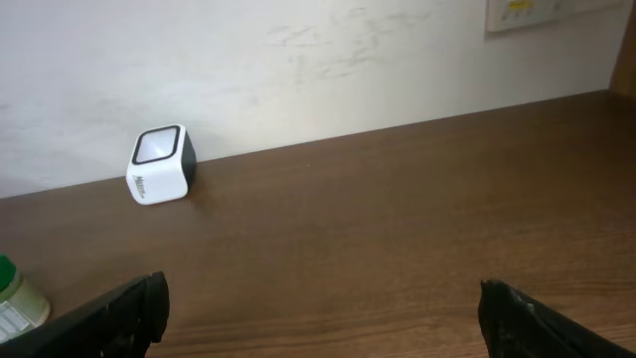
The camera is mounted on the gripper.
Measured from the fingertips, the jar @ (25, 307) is 365 millimetres away.
